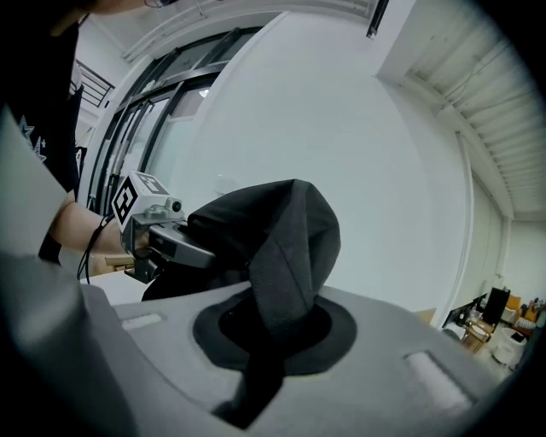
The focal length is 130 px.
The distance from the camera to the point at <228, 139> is 62.9 cm.
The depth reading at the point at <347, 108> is 56.2 cm.
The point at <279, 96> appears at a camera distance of 60.9 cm.
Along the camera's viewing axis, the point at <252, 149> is 61.3 cm out.
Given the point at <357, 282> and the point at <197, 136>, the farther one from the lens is the point at <197, 136>.
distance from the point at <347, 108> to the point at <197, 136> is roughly 90.7 cm
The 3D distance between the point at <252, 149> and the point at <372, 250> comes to 78.9 cm.
